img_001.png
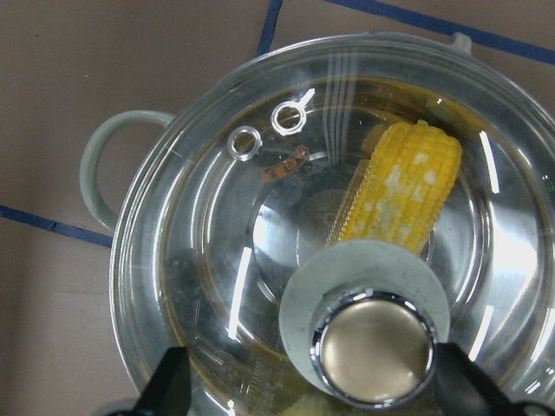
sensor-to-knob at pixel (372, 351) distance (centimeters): 14.0
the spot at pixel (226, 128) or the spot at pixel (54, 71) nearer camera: spot at pixel (226, 128)
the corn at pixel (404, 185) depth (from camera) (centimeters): 22.8
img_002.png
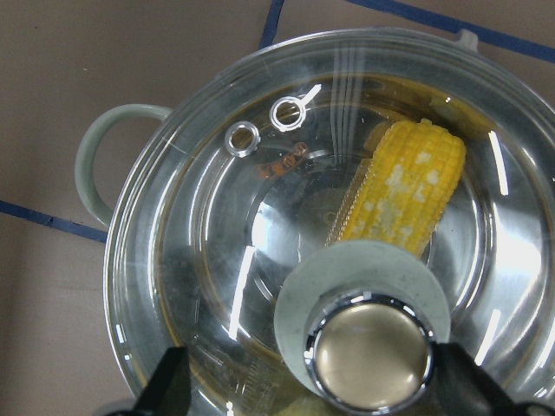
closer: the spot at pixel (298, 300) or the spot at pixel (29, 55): spot at pixel (298, 300)
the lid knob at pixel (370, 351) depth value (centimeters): 13.6
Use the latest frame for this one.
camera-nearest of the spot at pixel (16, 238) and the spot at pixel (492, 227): spot at pixel (492, 227)
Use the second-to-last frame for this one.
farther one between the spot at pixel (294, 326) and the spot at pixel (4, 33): spot at pixel (4, 33)
